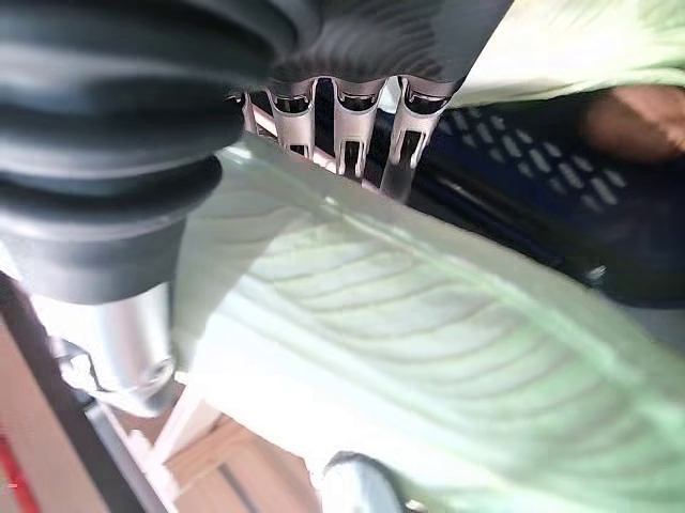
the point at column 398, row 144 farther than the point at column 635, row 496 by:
4.5 cm
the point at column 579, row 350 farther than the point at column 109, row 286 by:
3.1 cm
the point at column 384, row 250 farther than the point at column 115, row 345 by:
2.5 cm
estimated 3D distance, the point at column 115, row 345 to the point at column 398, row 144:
11.2 cm
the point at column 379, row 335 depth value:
9.1 cm
